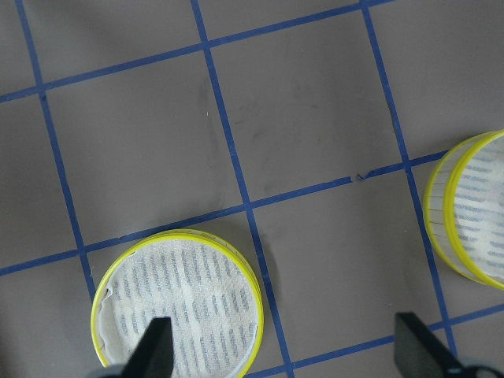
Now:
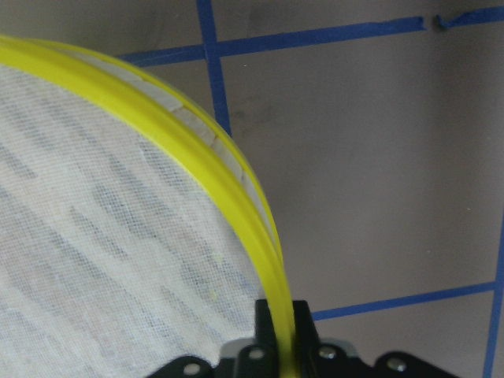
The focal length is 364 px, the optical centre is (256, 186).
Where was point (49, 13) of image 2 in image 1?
[173, 200]
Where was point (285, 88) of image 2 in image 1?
[286, 219]
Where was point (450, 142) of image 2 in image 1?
[383, 236]
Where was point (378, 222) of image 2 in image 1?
[353, 287]
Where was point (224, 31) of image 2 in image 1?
[253, 197]
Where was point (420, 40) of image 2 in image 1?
[351, 187]
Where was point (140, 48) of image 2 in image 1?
[214, 210]
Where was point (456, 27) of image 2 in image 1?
[368, 178]
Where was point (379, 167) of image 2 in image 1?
[346, 254]
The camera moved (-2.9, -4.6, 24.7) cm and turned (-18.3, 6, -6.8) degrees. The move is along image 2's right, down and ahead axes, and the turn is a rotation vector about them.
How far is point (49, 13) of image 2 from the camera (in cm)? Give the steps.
In image 1: (173, 200)
Lens distortion: small
Without the rotation = (173, 200) rotated by (18.3, -6, 6.8) degrees = (133, 66)
Parallax in x = 133 - 49 = 84 px
Pixels from centre = 133 - 256 = -123 px
Depth = (focal length × move right - pixels from centre × move ahead) / parallax = (364 × (-2.9) - (-123) × 24.7) / 84 = (-1055.6 - (-3038.1)) / 84 = 1982.5 / 84 = 23.6 cm
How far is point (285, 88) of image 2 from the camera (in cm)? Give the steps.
In image 1: (286, 219)
Lens distortion: small
Without the rotation = (286, 219) rotated by (18.3, -6, 6.8) degrees = (251, 103)
Parallax in x = 251 - 285 = -34 px
Pixels from centre = 251 - 256 = -5 px
Depth = (focal length × move right - pixels from centre × move ahead) / parallax = (364 × (-2.9) - (-5) × 24.7) / (-34) = (-1055.6 - (-123.5)) / (-34) = -932.1 / (-34) = 27.4 cm
